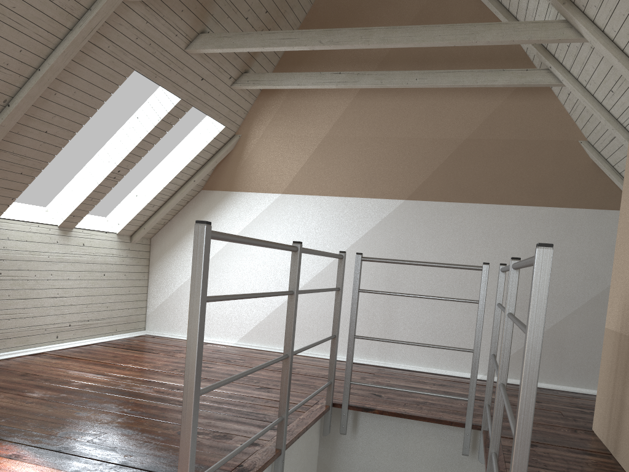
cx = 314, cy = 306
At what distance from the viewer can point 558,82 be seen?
3.05 m

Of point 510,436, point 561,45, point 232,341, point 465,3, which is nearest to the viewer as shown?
point 510,436

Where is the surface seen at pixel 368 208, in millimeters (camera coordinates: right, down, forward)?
(424, -761, 4216)

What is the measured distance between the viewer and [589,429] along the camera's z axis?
9.32 ft

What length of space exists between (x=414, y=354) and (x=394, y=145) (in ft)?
5.14

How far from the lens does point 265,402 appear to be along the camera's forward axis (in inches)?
112

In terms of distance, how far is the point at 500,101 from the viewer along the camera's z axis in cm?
349

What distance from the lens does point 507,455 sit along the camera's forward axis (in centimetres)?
232

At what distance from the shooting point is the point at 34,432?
2091 millimetres

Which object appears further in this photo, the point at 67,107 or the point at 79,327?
the point at 79,327

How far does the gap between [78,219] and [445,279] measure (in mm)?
2681

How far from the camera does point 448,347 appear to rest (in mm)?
2770

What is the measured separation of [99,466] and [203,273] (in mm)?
901

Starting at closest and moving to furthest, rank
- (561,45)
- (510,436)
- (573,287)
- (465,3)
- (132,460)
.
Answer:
(132,460)
(510,436)
(561,45)
(465,3)
(573,287)

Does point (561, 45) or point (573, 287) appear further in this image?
point (573, 287)

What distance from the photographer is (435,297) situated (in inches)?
109

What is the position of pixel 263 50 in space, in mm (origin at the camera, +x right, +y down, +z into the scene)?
(-279, -1390, 2933)

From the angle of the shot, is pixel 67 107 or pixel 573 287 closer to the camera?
pixel 67 107

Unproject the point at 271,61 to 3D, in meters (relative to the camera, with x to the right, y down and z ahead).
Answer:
(-0.29, -1.66, 3.67)

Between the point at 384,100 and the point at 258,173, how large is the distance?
3.88ft

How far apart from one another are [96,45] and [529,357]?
251 cm

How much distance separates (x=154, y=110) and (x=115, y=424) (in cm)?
211

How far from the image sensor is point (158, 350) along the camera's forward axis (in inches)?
161
